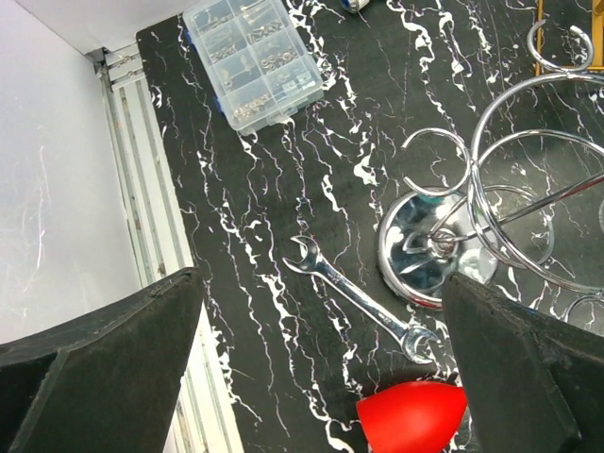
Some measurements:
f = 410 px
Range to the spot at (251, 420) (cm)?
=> 50.5 cm.
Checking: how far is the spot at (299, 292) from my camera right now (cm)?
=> 52.1 cm.
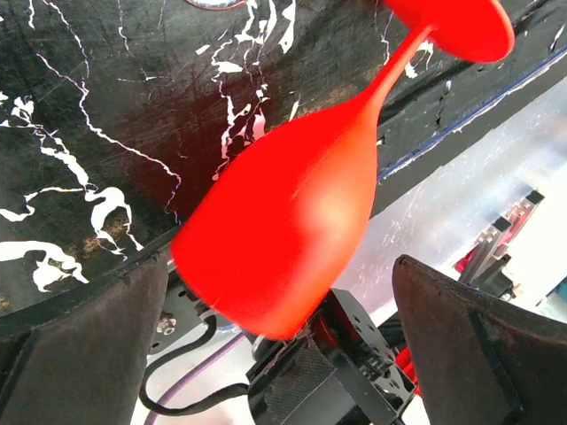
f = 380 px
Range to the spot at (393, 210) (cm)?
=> 41.0 cm.
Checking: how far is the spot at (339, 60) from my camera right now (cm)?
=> 21.5 cm.
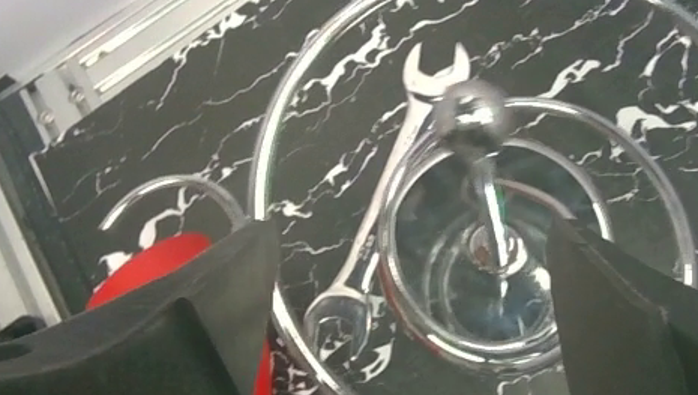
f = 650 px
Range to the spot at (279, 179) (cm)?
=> 45.7 cm.
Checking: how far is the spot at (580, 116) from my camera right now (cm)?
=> 41.4 cm.
